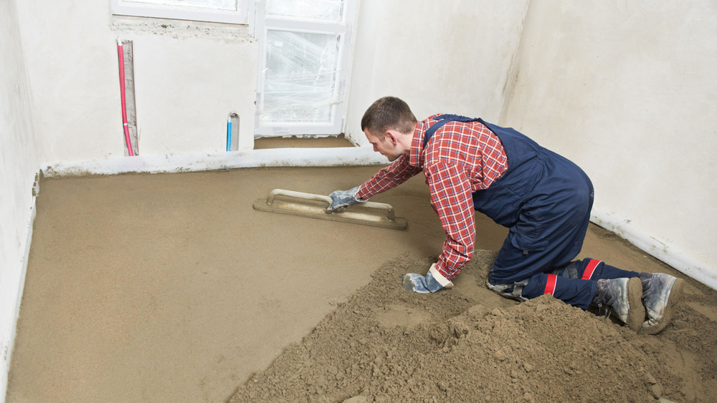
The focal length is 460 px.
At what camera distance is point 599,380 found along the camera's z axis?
1.56 meters

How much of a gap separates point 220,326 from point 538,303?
1.27 m

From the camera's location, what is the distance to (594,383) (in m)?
1.54

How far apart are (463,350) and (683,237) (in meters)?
1.83

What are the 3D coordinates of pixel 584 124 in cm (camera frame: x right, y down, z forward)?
(152, -52, 308)

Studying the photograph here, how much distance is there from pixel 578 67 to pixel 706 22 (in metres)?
0.78

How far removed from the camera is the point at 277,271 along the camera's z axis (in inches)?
86.3

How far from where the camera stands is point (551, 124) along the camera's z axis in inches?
132

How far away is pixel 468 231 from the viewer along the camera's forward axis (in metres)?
1.91

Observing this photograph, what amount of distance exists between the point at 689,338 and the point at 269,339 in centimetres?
176

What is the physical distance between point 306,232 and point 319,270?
368 millimetres

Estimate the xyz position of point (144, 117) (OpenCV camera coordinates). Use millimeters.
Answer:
(-1329, -521, 2857)

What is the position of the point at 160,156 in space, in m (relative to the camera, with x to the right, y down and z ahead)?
(-1.29, -0.29, 2.99)

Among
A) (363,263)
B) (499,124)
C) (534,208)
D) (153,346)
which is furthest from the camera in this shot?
(499,124)

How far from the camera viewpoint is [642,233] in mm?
2812

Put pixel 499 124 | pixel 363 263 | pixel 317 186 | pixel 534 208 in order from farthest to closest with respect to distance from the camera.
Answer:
pixel 499 124
pixel 317 186
pixel 363 263
pixel 534 208

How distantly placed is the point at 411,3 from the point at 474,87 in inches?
32.0

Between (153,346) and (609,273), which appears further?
(609,273)

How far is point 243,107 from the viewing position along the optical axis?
308 centimetres

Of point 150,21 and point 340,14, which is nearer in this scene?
point 150,21

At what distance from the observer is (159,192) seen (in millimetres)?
2754

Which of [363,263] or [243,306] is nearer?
[243,306]

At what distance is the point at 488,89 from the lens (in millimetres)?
3680
